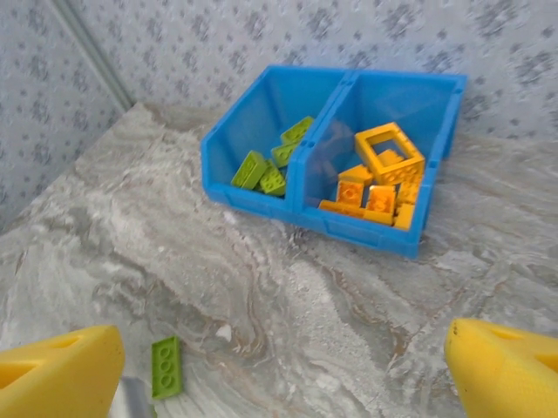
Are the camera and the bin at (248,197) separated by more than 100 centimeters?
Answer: nope
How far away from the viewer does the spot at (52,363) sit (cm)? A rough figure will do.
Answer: about 7 centimeters
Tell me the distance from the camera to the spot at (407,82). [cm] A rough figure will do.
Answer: about 47 centimeters
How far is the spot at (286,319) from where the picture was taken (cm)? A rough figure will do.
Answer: about 40 centimeters
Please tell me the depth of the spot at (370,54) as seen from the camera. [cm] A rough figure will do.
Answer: about 52 centimeters
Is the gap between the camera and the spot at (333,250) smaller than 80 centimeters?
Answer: yep
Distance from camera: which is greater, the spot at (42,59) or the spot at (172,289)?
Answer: the spot at (42,59)
